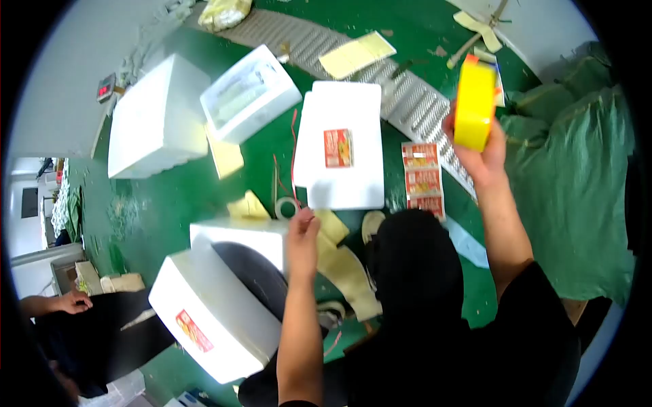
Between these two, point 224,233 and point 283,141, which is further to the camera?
point 283,141

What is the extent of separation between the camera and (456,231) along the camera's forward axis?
0.702 meters

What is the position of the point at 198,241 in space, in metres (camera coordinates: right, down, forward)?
(-0.388, 0.118, 0.560)

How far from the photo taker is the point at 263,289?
1.743 ft

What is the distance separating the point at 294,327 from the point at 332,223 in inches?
18.50

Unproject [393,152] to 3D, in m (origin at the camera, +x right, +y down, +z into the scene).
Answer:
(0.255, -0.188, 0.718)

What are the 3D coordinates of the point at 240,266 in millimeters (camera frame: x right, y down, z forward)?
(-235, 179, 544)

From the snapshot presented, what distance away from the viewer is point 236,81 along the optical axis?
648mm

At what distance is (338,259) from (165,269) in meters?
0.559

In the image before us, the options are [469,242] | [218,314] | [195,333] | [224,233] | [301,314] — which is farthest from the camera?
[469,242]

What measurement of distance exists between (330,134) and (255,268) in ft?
1.539

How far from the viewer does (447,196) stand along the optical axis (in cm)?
70.1

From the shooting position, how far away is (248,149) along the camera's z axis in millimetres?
825

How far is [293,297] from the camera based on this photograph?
1.181ft

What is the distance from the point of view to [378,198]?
0.681m

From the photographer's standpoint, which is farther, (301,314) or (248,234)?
(248,234)

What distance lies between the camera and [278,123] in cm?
78.6

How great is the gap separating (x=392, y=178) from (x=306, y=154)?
1.051ft

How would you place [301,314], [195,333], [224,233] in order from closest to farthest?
[301,314]
[195,333]
[224,233]

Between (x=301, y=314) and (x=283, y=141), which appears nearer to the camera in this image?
(x=301, y=314)

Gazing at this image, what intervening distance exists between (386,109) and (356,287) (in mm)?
677

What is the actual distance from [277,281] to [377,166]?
458 mm

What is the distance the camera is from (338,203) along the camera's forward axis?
698 millimetres
